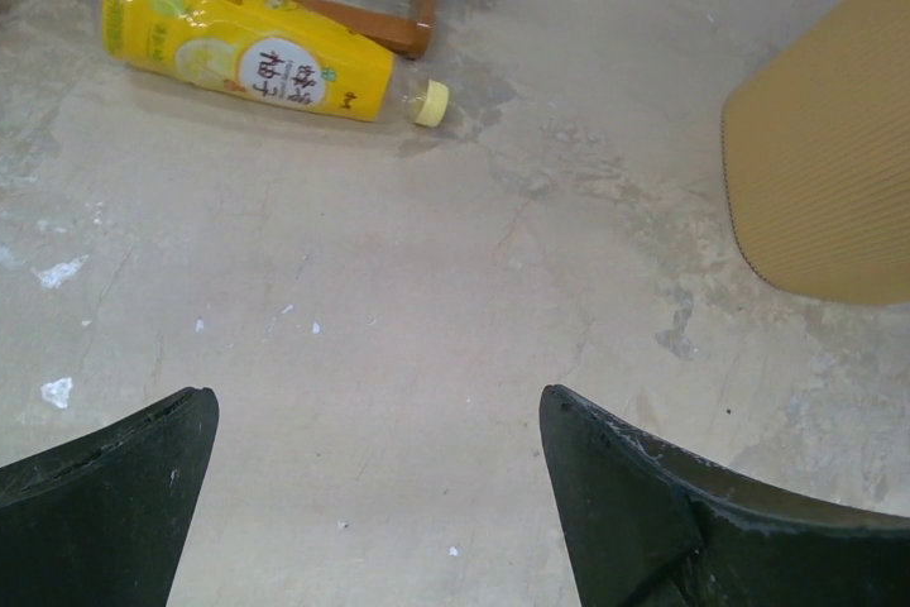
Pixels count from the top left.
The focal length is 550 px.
**Question:** If the gripper must move toward the yellow bottle at (252, 57), should it shift left or right in this view?
**Answer:** left

**Question:** In a selfie-style mirrored version of this photo, is the yellow bottle at (252, 57) on the right side?
**Answer:** yes

